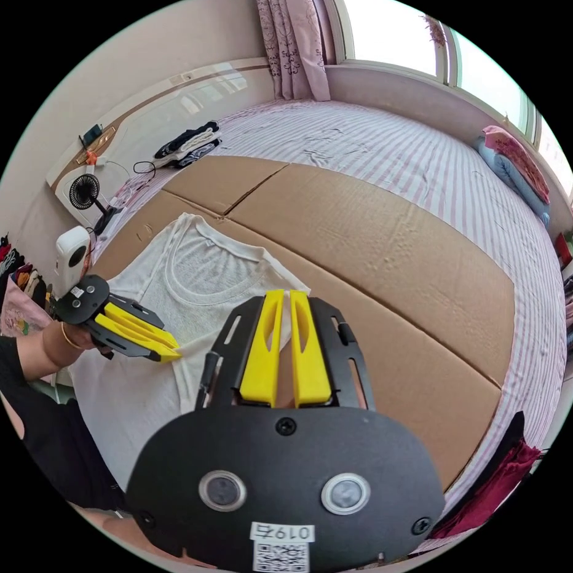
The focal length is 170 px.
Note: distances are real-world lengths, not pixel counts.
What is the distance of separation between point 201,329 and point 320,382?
26.5 centimetres

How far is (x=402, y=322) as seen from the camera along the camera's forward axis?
231mm

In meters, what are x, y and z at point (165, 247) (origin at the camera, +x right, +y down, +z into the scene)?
(-0.316, -0.104, 0.380)

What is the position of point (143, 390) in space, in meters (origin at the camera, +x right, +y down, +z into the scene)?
(-0.284, 0.201, 0.231)

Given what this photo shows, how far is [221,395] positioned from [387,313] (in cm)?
26.1

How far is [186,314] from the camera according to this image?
11.26 inches

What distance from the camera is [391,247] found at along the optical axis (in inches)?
11.39

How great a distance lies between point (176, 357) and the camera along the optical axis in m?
0.24

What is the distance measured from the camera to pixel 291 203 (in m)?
0.38

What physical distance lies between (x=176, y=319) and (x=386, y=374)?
36.7cm

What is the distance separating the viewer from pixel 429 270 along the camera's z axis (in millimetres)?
258

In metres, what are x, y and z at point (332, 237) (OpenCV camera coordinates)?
(0.088, -0.095, 0.319)

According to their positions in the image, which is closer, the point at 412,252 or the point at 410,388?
the point at 410,388

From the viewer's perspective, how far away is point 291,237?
33.2cm

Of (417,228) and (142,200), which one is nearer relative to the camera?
(417,228)

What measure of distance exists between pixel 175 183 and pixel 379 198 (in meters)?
0.79

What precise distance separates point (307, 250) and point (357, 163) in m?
0.45

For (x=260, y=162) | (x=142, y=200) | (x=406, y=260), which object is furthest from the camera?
(x=142, y=200)

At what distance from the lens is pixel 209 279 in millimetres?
315

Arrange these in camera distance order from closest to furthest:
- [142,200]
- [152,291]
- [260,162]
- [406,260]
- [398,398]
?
[398,398]
[406,260]
[152,291]
[260,162]
[142,200]

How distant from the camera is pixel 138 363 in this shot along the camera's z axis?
25.6cm

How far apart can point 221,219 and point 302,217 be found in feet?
0.67
